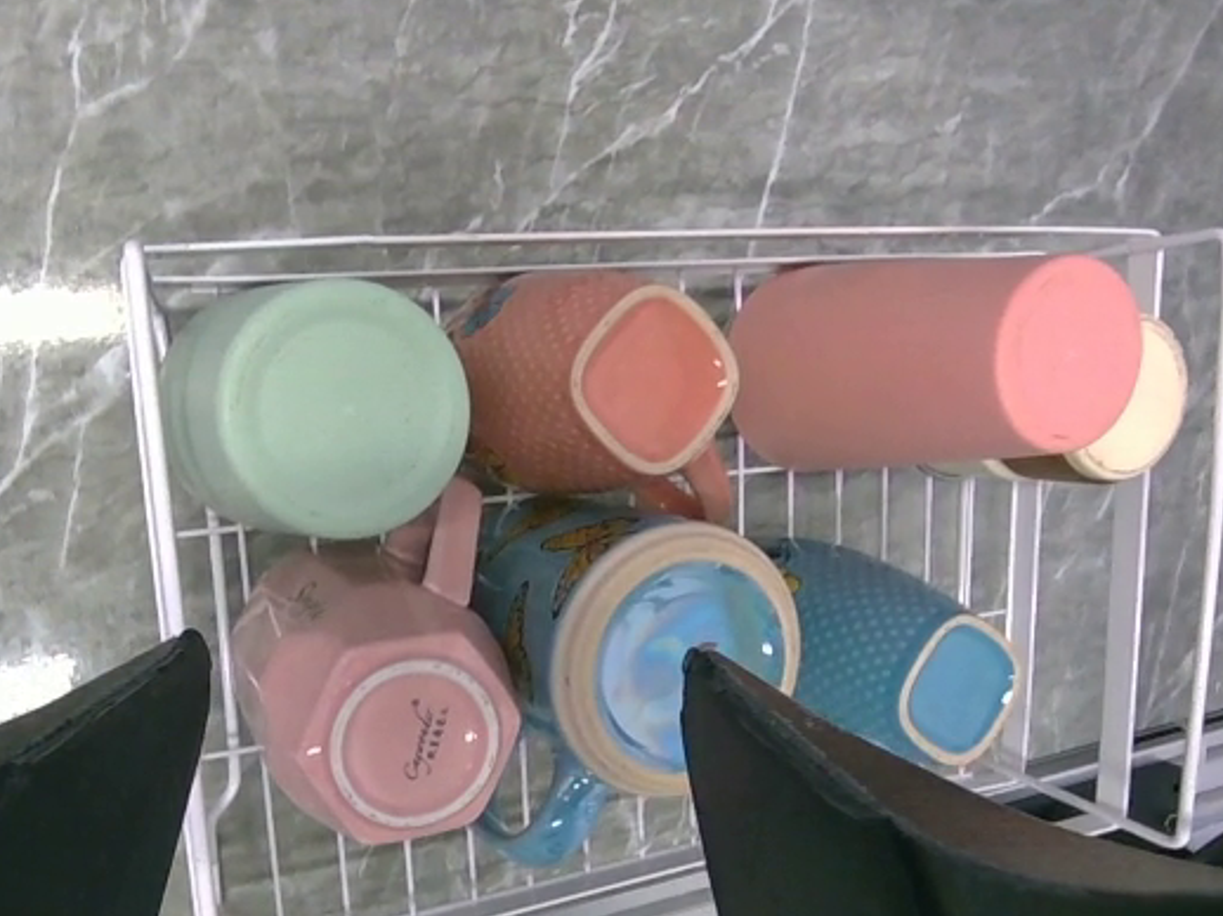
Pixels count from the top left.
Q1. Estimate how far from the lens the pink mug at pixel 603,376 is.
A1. The image puts the pink mug at pixel 603,376 at a depth of 261 millimeters.

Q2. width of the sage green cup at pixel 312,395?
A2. The true width of the sage green cup at pixel 312,395 is 80 millimeters.

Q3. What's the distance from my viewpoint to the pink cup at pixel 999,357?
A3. The pink cup at pixel 999,357 is at a depth of 272 millimeters.

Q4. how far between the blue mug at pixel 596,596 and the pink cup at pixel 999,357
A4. The 3D distance between the blue mug at pixel 596,596 and the pink cup at pixel 999,357 comes to 141 millimeters.

